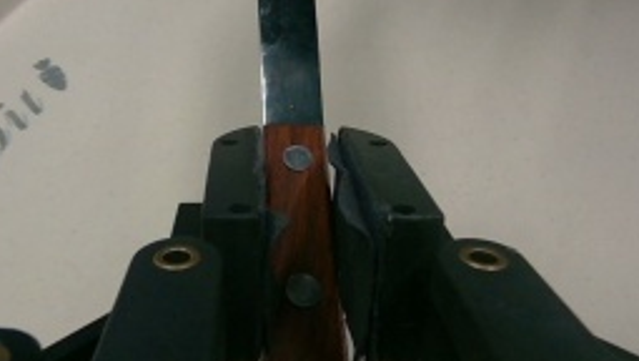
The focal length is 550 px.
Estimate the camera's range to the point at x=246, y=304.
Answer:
about 3.2 in
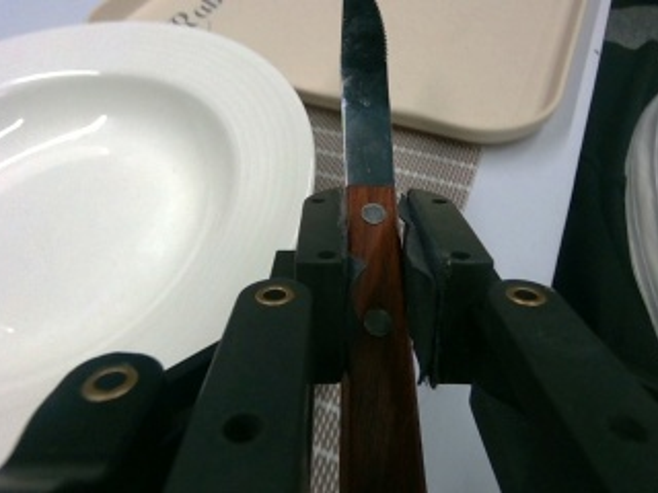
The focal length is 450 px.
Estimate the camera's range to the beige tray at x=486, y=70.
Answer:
about 8.8 in
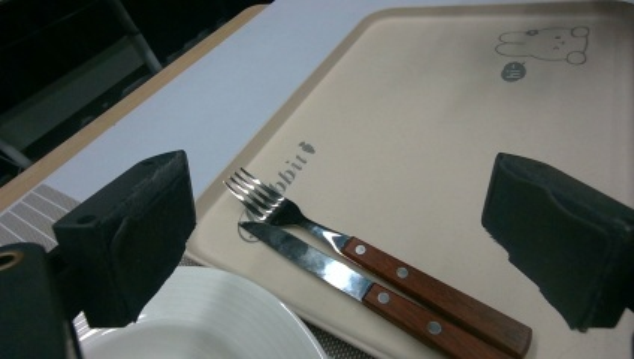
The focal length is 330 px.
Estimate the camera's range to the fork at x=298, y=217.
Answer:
about 8.8 in
